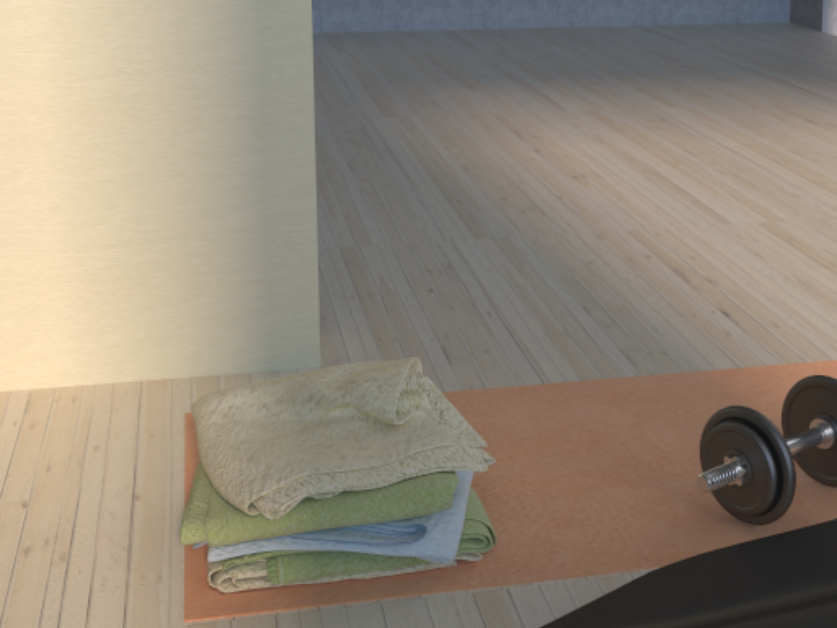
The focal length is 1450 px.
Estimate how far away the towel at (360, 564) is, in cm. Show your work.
Endpoints: (223, 591), (490, 520)
Actual size ≈ 40.3 cm
Size in pixels = √((490 - 223)² + (591 - 520)²) = 276 px
Distance = focal length × actual size / size in pixels = 1450 × 40.3 / 276 = 211.7 cm
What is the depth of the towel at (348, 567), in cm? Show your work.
Endpoints: (208, 576), (491, 546)
Actual size ≈ 41.6 cm
Size in pixels = √((491 - 208)² + (576 - 546)²) = 285 px
Distance = focal length × actual size / size in pixels = 1450 × 41.6 / 285 = 211.6 cm
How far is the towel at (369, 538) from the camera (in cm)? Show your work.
Endpoints: (208, 562), (472, 480)
Actual size ≈ 39.9 cm
Size in pixels = √((472 - 208)² + (562 - 480)²) = 276 px
Distance = focal length × actual size / size in pixels = 1450 × 39.9 / 276 = 209.6 cm
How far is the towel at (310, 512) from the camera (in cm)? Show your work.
Endpoints: (186, 500), (445, 507)
Actual size ≈ 37.1 cm
Size in pixels = √((445 - 186)² + (507 - 500)²) = 259 px
Distance = focal length × actual size / size in pixels = 1450 × 37.1 / 259 = 207.7 cm
